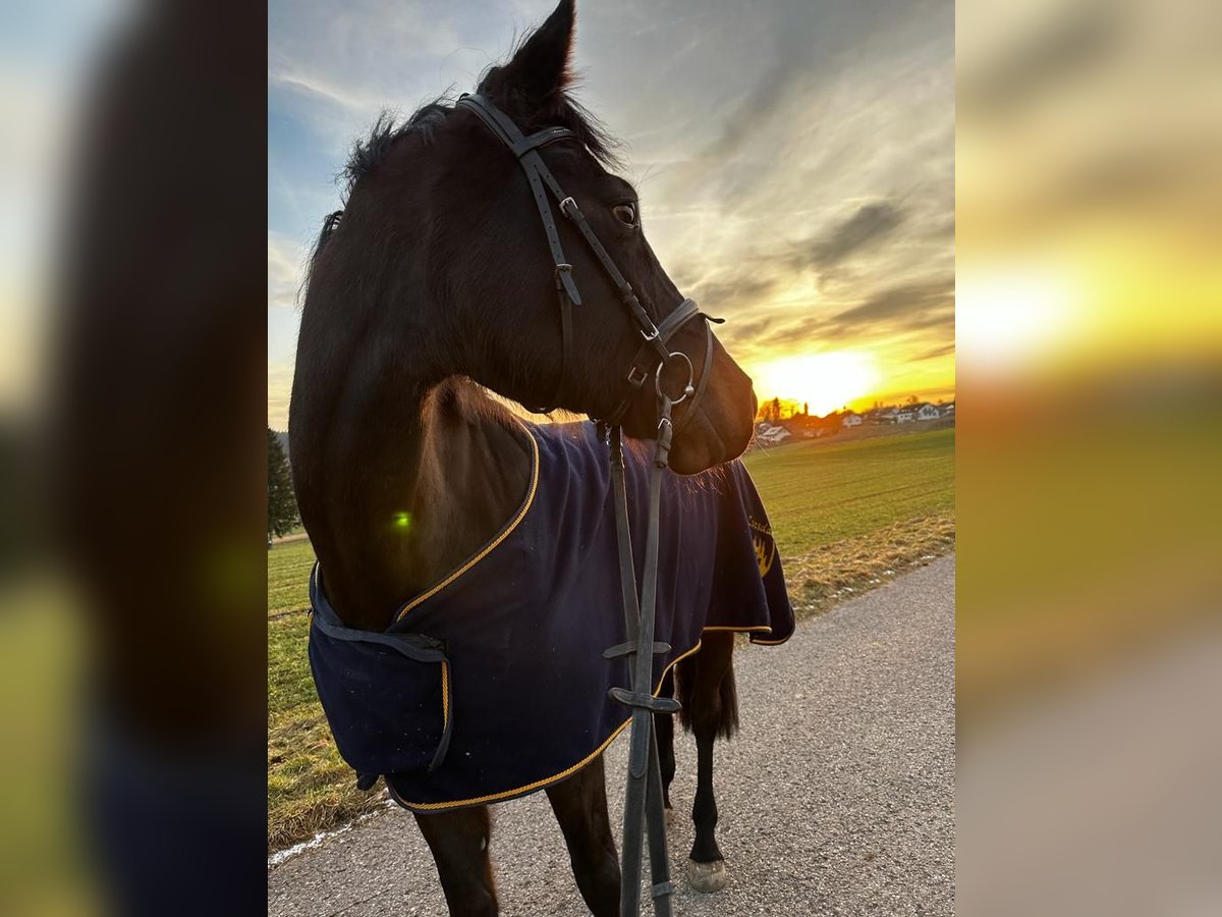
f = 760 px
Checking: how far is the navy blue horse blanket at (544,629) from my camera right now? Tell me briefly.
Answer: The navy blue horse blanket at (544,629) sits 5.9ft from the camera.
